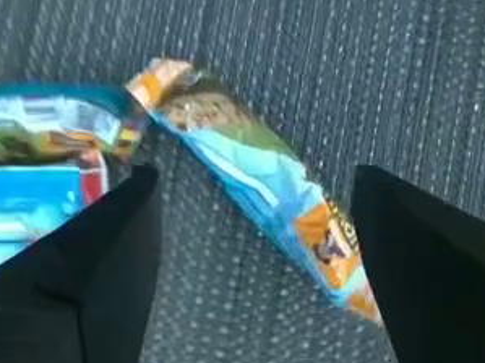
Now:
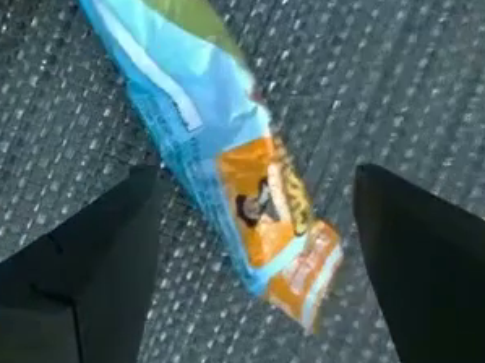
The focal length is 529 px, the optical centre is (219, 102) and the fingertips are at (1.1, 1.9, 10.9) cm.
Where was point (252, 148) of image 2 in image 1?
[315, 212]
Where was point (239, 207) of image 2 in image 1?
[316, 252]
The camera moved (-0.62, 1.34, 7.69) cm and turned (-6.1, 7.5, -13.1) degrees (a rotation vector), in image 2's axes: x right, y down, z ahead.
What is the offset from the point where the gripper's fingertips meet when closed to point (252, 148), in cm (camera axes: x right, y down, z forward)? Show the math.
Match in image 1: (315, 212)
Lens distortion: small
Corrected for the turn = (315, 212) rotated by (6.1, -7.5, 13.1) degrees = (224, 164)
Shift in x = 224 - 252 = -28 px
Pixels from centre = 224 - 219 = 5 px
Depth = (focal length * move right - pixels from centre * move ahead) / shift = (529 * (-0.62) - 5 * 7.69) / (-28) = (-327.98 - 38.45) / (-28) = -366.43 / (-28) = 13.1 cm
Right of the camera = (x - centre x) * depth / focal length = (252 - 219) * 13.1 / 529 = 0.8 cm
Down from the camera = (y - centre y) * depth / focal length = (148 - 102) * 13.1 / 529 = 1.1 cm
Offset = (right, down, depth) - fingertips = (0.8, 1.1, 13.1) - (1.1, 1.9, 10.9) = (-0.3, -0.8, 2.2) cm
Between the fingers? no
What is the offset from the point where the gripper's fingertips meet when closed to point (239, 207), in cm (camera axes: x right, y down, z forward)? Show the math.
Match in image 1: (316, 252)
Lens distortion: small
Corrected for the turn = (316, 252) rotated by (6.1, -7.5, 13.1) degrees = (216, 201)
Shift in x = 216 - 239 = -23 px
Pixels from centre = 216 - 219 = -3 px
Depth = (focal length * move right - pixels from centre * move ahead) / shift = (529 * (-0.62) - (-3) * 7.69) / (-23) = (-327.98 - (-23.07)) / (-23) = -304.91 / (-23) = 13.3 cm
Right of the camera = (x - centre x) * depth / focal length = (239 - 219) * 13.3 / 529 = 0.5 cm
Down from the camera = (y - centre y) * depth / focal length = (207 - 102) * 13.3 / 529 = 2.6 cm
Offset = (right, down, depth) - fingertips = (0.5, 2.6, 13.3) - (1.1, 1.9, 10.9) = (-0.6, 0.7, 2.4) cm
Between the fingers? no
